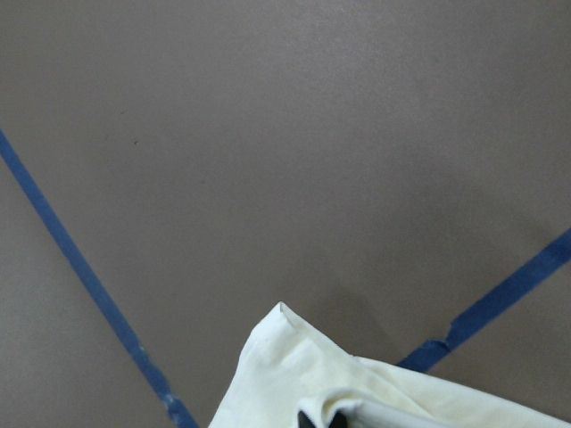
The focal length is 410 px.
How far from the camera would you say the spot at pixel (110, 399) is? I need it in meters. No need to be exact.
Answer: 0.23 m
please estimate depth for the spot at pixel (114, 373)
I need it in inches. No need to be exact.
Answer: 9 in
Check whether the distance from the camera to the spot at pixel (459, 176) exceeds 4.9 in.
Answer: yes
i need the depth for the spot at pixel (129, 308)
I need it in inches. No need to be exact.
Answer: 9 in
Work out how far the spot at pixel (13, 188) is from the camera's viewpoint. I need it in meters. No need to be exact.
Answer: 0.27 m
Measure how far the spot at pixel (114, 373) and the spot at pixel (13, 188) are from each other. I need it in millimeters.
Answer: 137 mm
